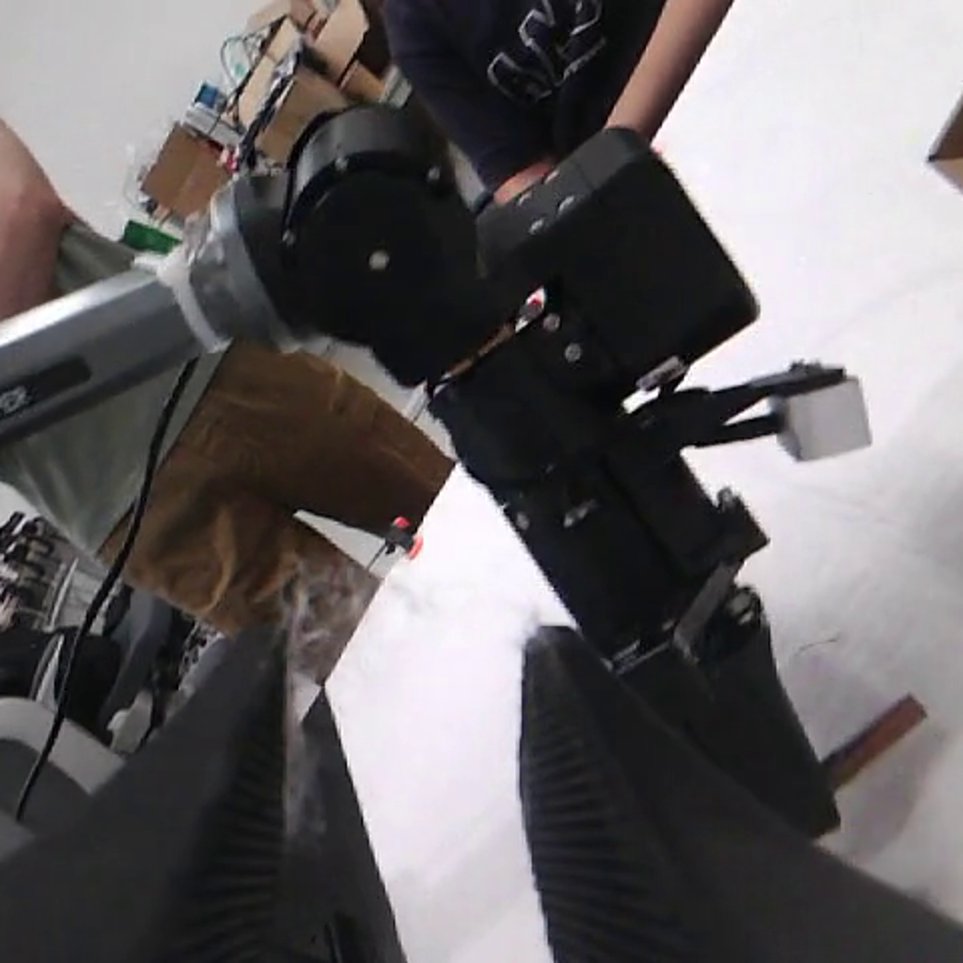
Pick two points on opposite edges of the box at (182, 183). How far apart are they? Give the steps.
Actual span ≈ 23.5 cm
Endpoints: (167, 209), (207, 142)
Span in pixels = sqrt((207 - 167)^2 + (209 - 142)^2) = 78 px
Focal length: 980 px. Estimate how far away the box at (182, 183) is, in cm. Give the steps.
Distance = focal length * actual span / span in pixels = 980 * 23.5 / 78 = 295.3 cm
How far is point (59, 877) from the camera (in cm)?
6.7
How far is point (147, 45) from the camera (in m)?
2.969
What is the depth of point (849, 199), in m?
0.461
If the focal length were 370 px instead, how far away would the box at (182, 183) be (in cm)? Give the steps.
Distance = focal length * actual span / span in pixels = 370 * 23.5 / 78 = 111.5 cm
